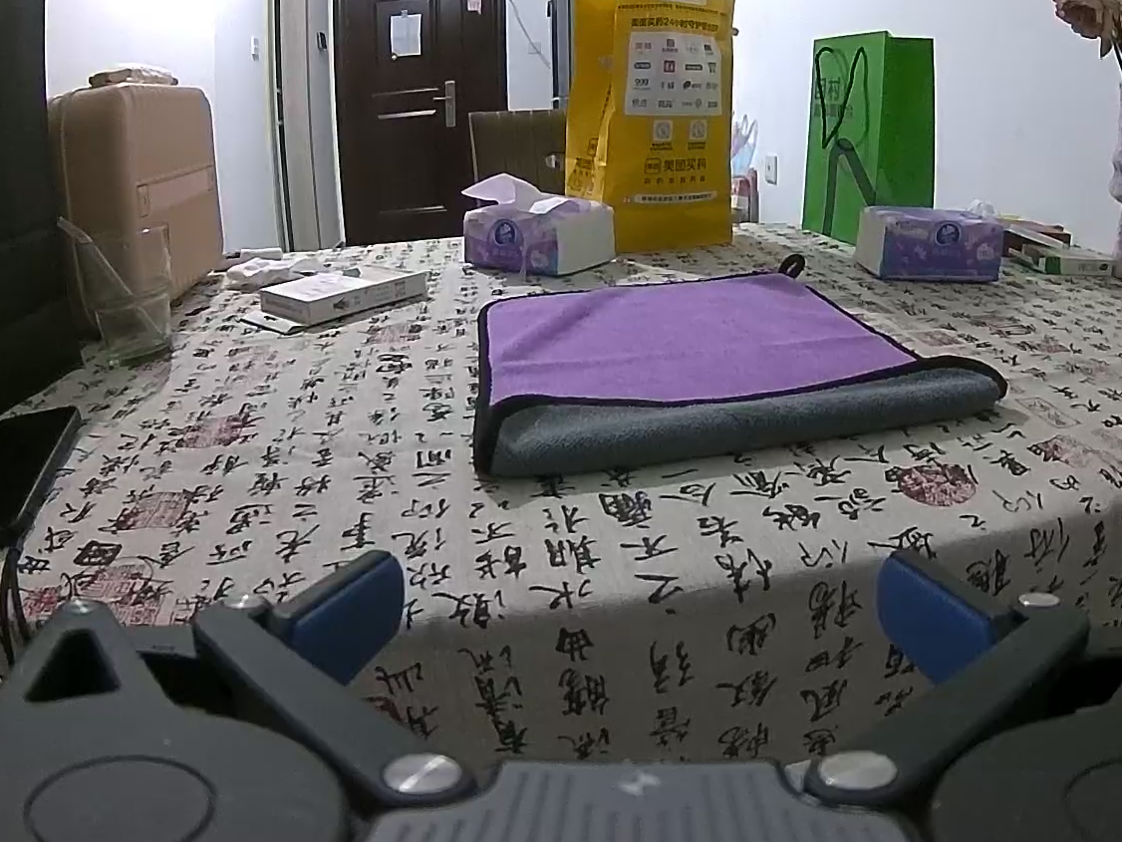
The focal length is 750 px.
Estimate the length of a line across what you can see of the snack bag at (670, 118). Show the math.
Actual size ≈ 18.9 cm
Edges: (568, 117), (731, 119)
Size in pixels = √((731 − 568)² + (119 − 117)²) = 163 px
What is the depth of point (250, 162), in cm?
291.9
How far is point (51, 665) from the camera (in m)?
0.064
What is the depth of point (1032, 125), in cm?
105.8
